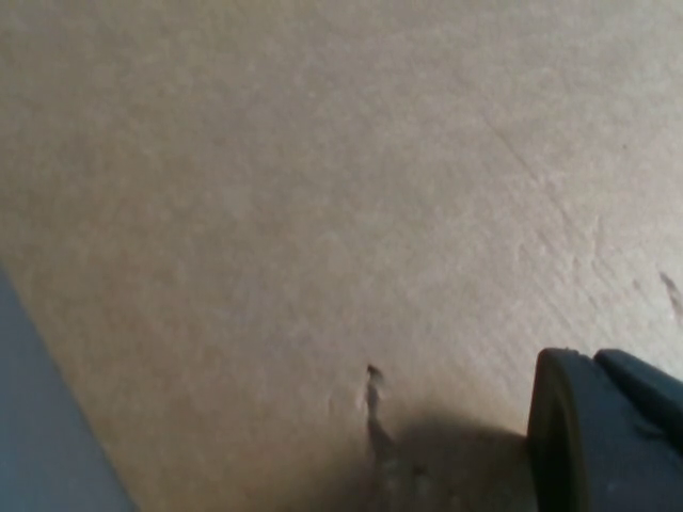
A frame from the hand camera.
With the point at <31, 287> as zero, what's the depth of the point at <658, 260>? Measure in millimetres. -> 60 mm
Estimate the real-world distance between the point at <658, 260> and the point at <318, 417>. Measure in millimetres. -> 100 mm
Which one is farther, camera-wise: the point at <601, 60> or the point at <186, 290>? -> the point at <601, 60>
I need to know if the point at <114, 480> is closer than 200 mm to the camera. Write 1 for yes and 0 for no. -> 1
Of the two, the point at <408, 236> and the point at <318, 417>, which one is farther back? -> the point at <408, 236>
Report the point-to-point distance between the point at <186, 290> and the point at <601, 60>. Measure in millimetres. -> 148 mm
How far from the point at <408, 236> is the point at <114, 480>? Measure in millimetres. -> 71 mm
